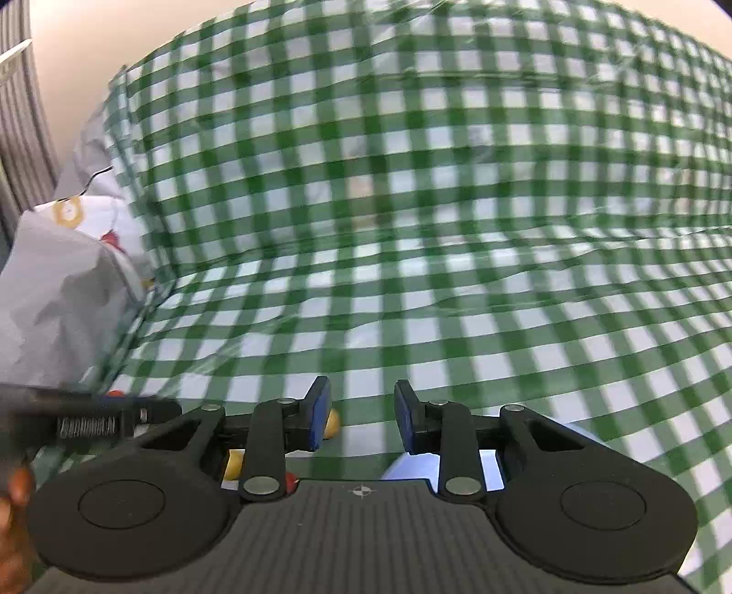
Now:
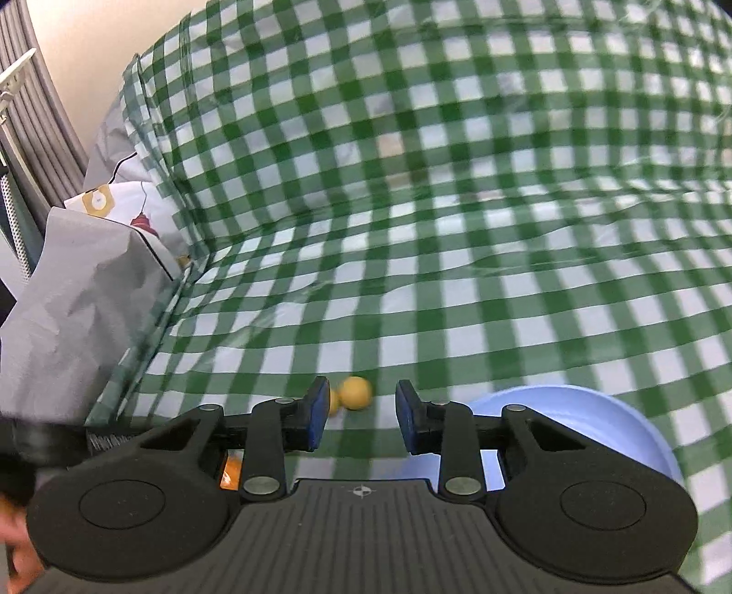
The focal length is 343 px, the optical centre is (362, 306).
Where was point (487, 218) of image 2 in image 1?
[447, 262]
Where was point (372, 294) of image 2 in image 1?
[338, 330]
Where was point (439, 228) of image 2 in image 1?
[402, 270]
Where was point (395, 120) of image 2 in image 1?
[368, 163]
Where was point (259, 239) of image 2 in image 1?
[224, 268]
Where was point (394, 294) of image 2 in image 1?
[359, 330]
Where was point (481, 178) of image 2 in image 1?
[444, 224]
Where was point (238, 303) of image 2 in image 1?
[203, 330]
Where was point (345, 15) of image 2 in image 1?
[333, 55]
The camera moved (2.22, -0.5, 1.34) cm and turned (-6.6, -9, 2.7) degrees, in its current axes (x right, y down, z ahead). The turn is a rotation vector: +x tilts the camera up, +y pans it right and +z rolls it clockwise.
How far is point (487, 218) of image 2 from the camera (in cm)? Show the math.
Same point in image 1: (447, 262)
Lens distortion: too large to triangulate
Estimated depth ≈ 38.8 cm
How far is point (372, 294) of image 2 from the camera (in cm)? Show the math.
Same point in image 1: (338, 330)
Lens distortion: small
With the camera's turn undone = (338, 330) rotated by (6.6, 9, -2.7) degrees = (392, 290)
Parallax in x = 392 − 372 = 20 px
Pixels from centre = 392 − 362 = 30 px
Depth = (focal length × move right − pixels from centre × move ahead) / parallax = (343 × 2.22 − 30 × 1.34) / 20 = (761.46 − 40.2) / 20 = 721.26 / 20 = 36.1 cm
